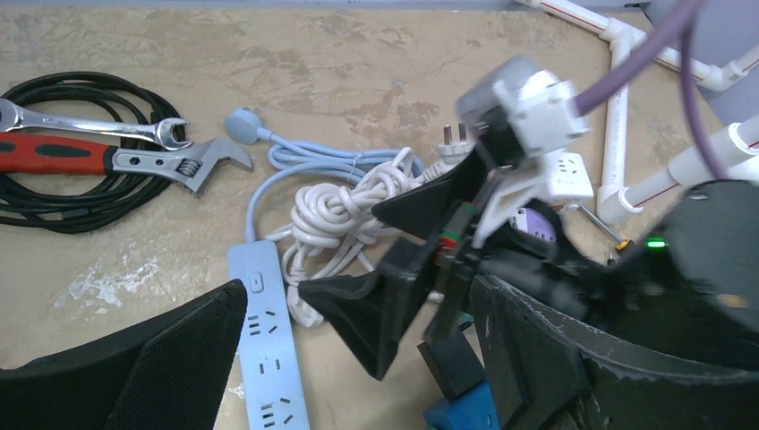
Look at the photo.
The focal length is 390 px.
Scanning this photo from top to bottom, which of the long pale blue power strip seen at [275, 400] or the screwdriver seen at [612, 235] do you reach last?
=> the long pale blue power strip
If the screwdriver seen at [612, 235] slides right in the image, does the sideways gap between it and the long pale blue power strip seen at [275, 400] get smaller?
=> no
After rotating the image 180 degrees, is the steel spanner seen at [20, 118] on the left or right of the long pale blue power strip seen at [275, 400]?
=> right
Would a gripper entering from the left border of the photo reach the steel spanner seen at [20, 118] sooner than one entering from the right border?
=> yes
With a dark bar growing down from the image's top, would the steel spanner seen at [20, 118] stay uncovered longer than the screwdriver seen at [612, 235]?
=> no
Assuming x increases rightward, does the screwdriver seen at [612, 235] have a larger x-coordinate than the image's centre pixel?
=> yes
